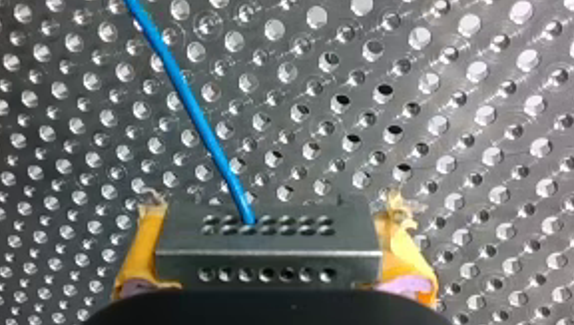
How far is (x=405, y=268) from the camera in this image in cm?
11.3

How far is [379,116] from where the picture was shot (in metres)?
0.273

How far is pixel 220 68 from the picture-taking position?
0.919ft

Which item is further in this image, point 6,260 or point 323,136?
point 6,260

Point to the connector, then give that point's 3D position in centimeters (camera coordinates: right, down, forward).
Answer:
(268, 248), at (-0.3, 1.5, 10.5)

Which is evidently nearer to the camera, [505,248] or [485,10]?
[485,10]

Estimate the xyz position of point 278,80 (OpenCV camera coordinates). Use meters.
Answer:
(-0.004, -0.037, 0.275)

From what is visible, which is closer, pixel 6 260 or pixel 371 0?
pixel 371 0

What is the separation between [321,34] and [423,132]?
0.205 feet

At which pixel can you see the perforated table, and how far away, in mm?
[541, 98], 256 mm

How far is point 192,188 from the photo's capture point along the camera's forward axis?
1.016 feet

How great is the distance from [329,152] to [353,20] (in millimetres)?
62

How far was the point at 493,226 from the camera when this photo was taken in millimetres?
284

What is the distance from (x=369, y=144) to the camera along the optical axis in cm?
27.9

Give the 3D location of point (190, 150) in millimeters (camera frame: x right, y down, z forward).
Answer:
(-48, -6, 299)

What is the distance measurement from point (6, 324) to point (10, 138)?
0.448 feet

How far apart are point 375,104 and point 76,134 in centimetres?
15.3

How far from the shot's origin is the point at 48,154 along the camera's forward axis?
317mm

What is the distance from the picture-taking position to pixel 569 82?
25.1 centimetres
